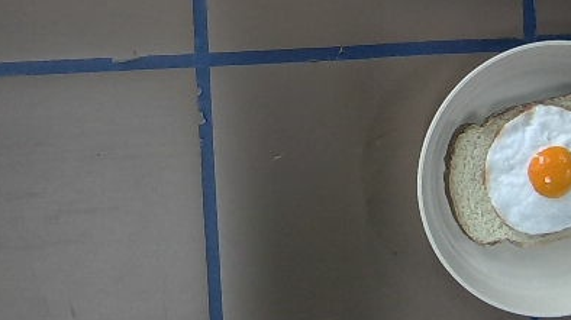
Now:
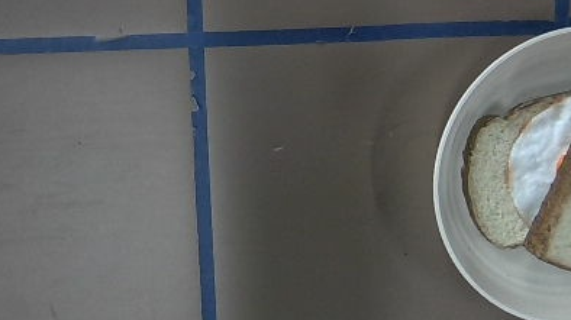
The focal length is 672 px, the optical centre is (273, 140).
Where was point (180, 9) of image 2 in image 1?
[188, 32]
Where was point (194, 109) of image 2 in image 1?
[202, 122]
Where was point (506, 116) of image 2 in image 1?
[482, 123]
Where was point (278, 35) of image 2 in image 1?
[276, 55]
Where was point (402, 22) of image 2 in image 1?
[386, 42]
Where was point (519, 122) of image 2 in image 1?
[494, 128]
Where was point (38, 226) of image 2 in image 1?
[60, 231]
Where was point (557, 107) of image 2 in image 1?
[527, 115]
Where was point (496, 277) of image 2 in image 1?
[479, 272]
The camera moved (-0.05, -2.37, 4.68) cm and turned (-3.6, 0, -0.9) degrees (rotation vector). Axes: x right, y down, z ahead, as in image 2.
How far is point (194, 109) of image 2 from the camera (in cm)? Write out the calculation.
Match in image 1: (202, 122)
Lens distortion: small
Without the rotation = (202, 122) rotated by (3.6, 0, 0.9) degrees = (202, 79)
Parallax in y = 79 - 109 = -30 px
Pixels from centre = 79 - 140 = -61 px
Depth = (focal length * move down - pixels from centre * move ahead) / parallax = (672 * (-2.37) - (-61) * 4.68) / (-30) = (-1592.64 - (-285.48)) / (-30) = -1307.16 / (-30) = 43.6 cm
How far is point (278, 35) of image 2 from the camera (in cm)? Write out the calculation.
Match in image 1: (276, 55)
Lens distortion: small
Without the rotation = (276, 55) rotated by (3.6, 0, 0.9) degrees = (278, 12)
Parallax in y = 12 - 35 = -23 px
Pixels from centre = 12 - 140 = -128 px
Depth = (focal length * move down - pixels from centre * move ahead) / parallax = (672 * (-2.37) - (-128) * 4.68) / (-23) = (-1592.64 - (-599.04)) / (-23) = -993.6 / (-23) = 43.2 cm
